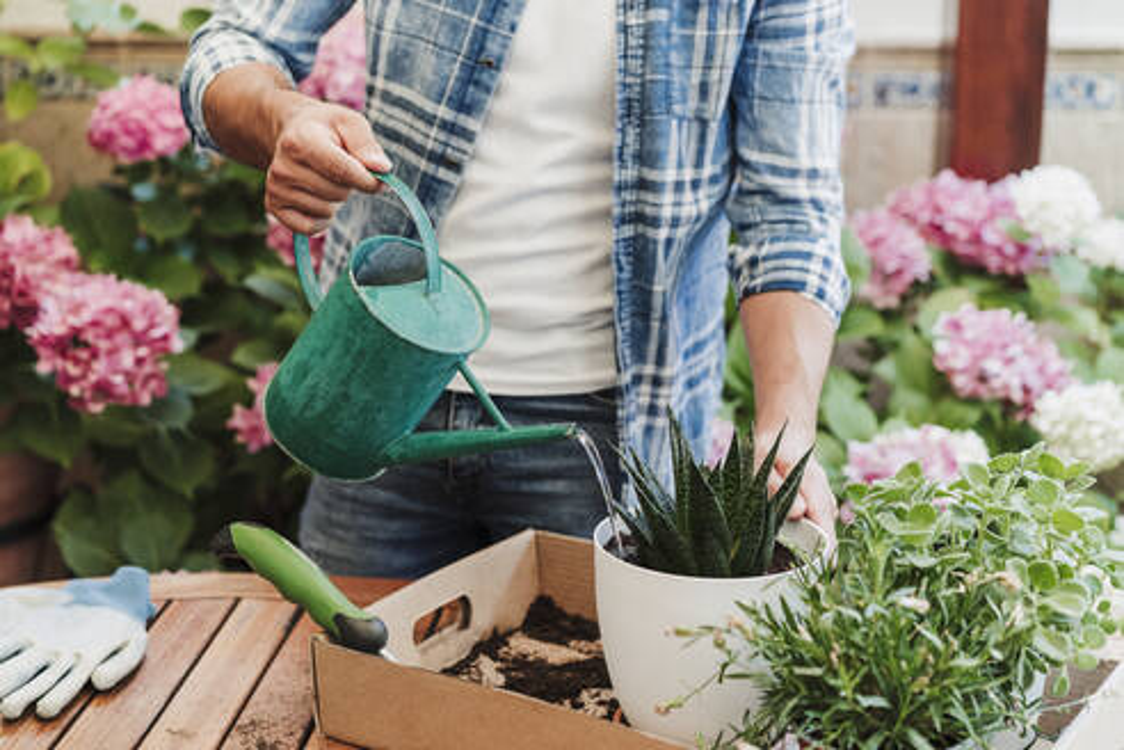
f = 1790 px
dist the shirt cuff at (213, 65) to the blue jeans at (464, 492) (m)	0.47
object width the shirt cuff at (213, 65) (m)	0.10
